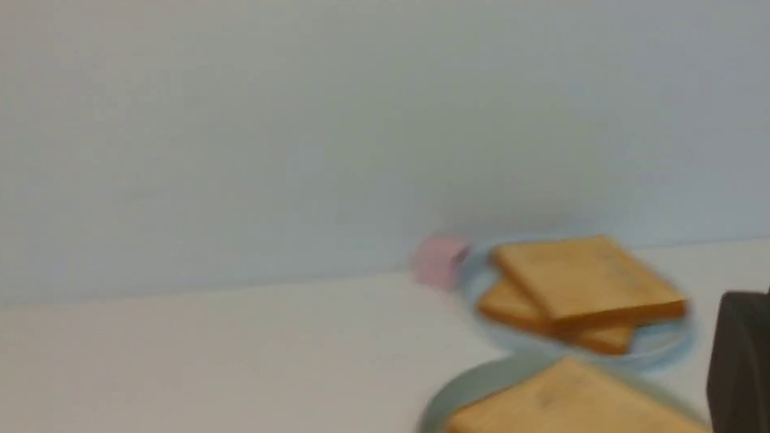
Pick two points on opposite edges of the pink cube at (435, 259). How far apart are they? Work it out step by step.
True size ≈ 3.6 cm
Opposite edges: (415, 253), (457, 266)
Apparent size = √((457 − 415)² + (266 − 253)²) = 44 px
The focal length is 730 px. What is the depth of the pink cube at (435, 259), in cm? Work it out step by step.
Depth = focal length × true size ÷ apparent size = 730 × 3.6 ÷ 44 = 59.7 cm
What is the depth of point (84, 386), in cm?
40.6
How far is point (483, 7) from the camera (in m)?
0.558
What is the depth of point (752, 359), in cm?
9.9
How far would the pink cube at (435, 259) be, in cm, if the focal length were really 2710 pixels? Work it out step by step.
Depth = focal length × true size ÷ apparent size = 2710 × 3.6 ÷ 44 = 221.7 cm
